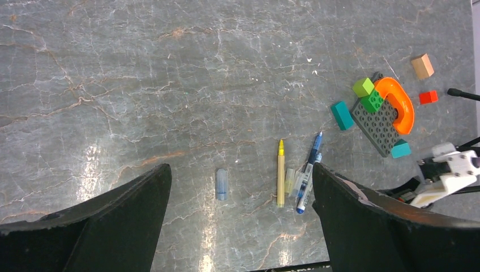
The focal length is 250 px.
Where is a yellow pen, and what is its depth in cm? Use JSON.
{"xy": [281, 167], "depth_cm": 38.3}
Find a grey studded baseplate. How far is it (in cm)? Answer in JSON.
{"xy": [374, 123], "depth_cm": 47.9}
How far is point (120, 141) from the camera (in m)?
0.300
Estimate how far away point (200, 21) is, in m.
0.354
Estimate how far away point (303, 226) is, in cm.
40.4
